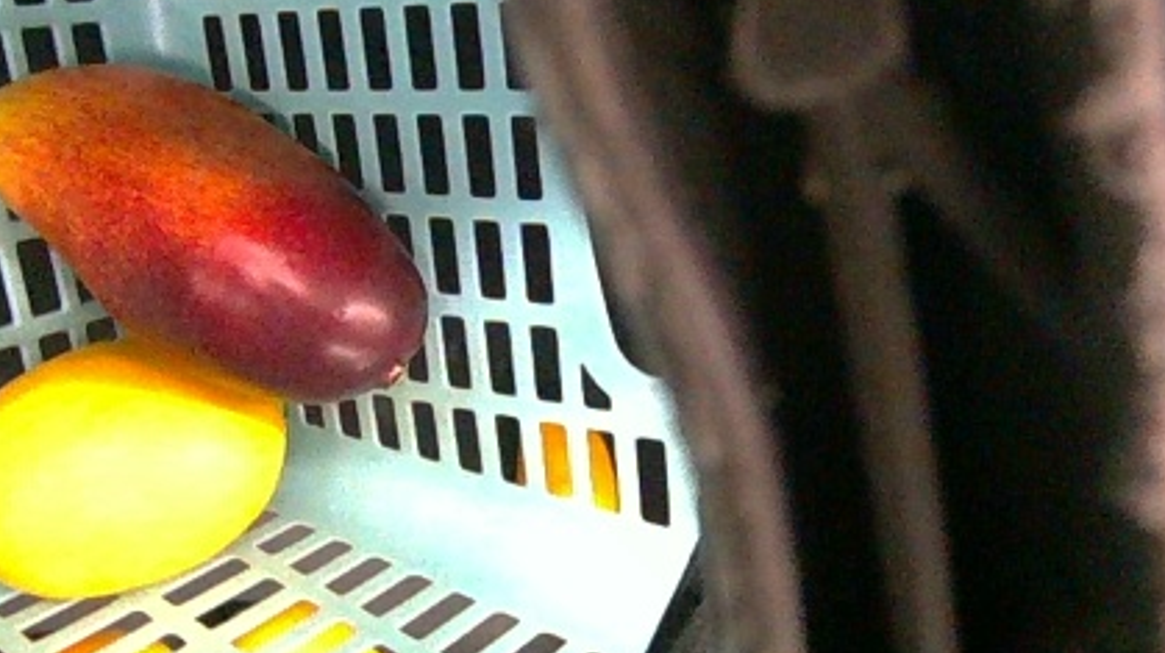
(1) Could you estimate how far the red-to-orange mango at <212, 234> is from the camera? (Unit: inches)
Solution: 10.2in
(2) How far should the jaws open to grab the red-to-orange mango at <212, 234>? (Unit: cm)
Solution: 6.2cm
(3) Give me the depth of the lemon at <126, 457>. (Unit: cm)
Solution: 27.9cm
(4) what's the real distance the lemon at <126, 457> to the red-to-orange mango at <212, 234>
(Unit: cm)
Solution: 6.5cm
